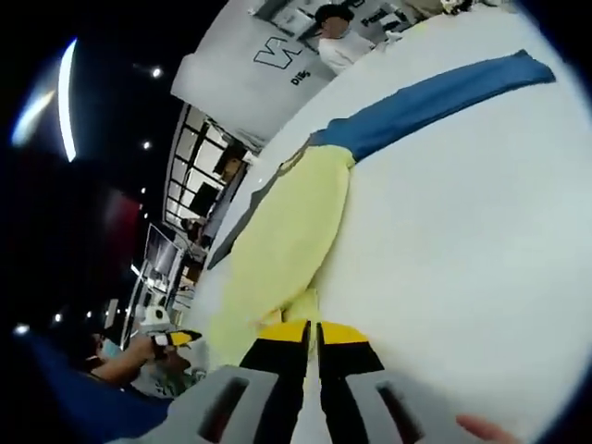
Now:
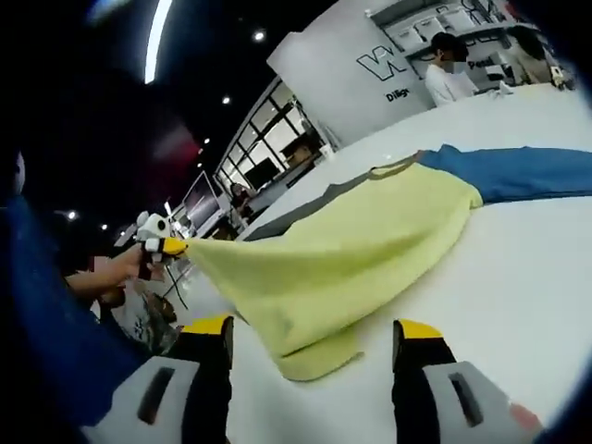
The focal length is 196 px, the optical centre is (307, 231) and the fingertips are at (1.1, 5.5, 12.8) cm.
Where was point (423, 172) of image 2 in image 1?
[314, 153]
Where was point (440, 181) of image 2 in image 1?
[327, 155]
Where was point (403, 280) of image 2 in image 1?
[318, 260]
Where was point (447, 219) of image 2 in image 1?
[336, 188]
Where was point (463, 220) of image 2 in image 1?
[346, 183]
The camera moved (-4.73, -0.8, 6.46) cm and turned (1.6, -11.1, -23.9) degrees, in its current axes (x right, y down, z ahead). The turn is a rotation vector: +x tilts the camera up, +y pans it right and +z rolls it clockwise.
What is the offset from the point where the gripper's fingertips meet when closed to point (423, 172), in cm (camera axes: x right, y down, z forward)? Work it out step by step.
Same point in image 1: (314, 153)
Lens distortion: too large to triangulate
Depth by eye ≈ 26.4 cm
Right of the camera ≈ 18.5 cm
Down from the camera ≈ -9.4 cm
From the fingertips = (right, down, depth) - fingertips = (18.5, -9.4, 26.4) - (1.1, 5.5, 12.8) = (17.4, -14.9, 13.6) cm
Is that point where the fingertips would close? no
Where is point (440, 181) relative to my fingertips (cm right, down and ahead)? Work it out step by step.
Same point in image 1: (327, 155)
Lens distortion: too large to triangulate
Depth by eye ≈ 21.2 cm
Right of the camera ≈ 17.8 cm
Down from the camera ≈ -6.7 cm
From the fingertips = (right, down, depth) - fingertips = (17.8, -6.7, 21.2) - (1.1, 5.5, 12.8) = (16.7, -12.2, 8.4) cm
Is that point where the fingertips would close? no
